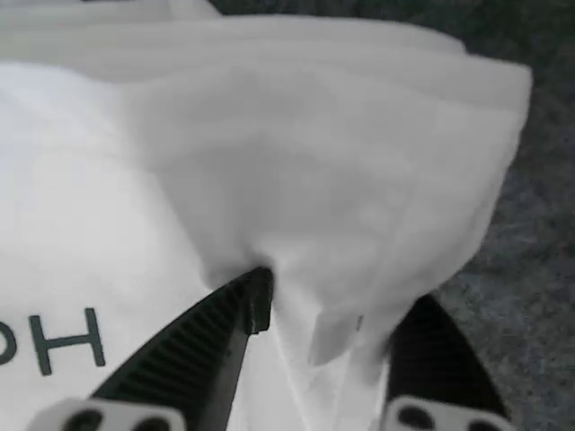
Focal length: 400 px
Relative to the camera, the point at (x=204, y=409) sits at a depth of 9.7 cm.
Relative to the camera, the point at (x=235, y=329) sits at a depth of 12.6 cm.
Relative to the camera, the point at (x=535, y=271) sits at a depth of 11.2 cm.
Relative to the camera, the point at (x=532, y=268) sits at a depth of 11.2 cm.
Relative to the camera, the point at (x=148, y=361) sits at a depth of 10.8 cm.
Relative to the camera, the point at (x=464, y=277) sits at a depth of 12.0 cm.
